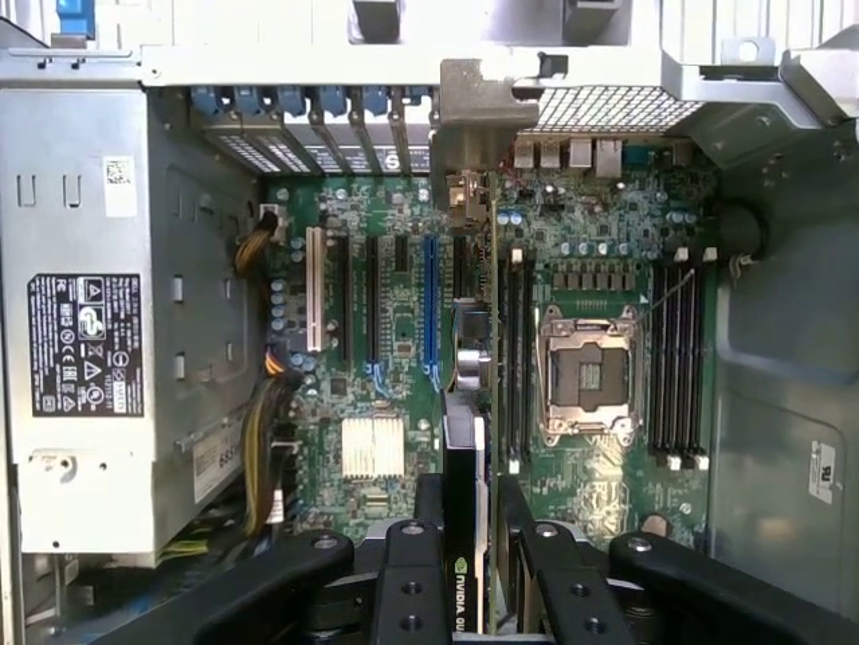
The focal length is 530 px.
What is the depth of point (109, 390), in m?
0.237
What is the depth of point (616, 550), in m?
0.104
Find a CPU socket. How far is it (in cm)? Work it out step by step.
Pixel: (588, 355)
Endpoints: (589, 319), (589, 433)
Span in the image = 433 - 319 = 114 px
Real span ~ 8.3 cm
Depth = focal length * real span / span in the image = 530 * 8.3 / 114 = 38.6 cm
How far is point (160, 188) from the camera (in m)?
0.241
